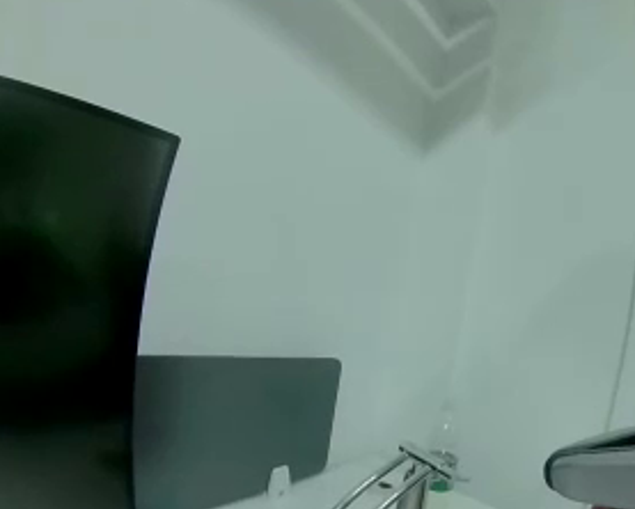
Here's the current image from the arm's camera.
the surface at (x=532, y=312) camera depth: 653 millimeters
the surface at (x=610, y=308) compared to the surface at (x=166, y=356), nearer: the surface at (x=166, y=356)
sensor-to-surface at (x=393, y=76) distance: 802 millimeters
measured distance the surface at (x=166, y=356) to the surface at (x=306, y=246): 315 millimeters
shallower of the surface at (x=306, y=246) and the surface at (x=438, y=232): the surface at (x=306, y=246)
depth to the surface at (x=237, y=342): 560 millimeters
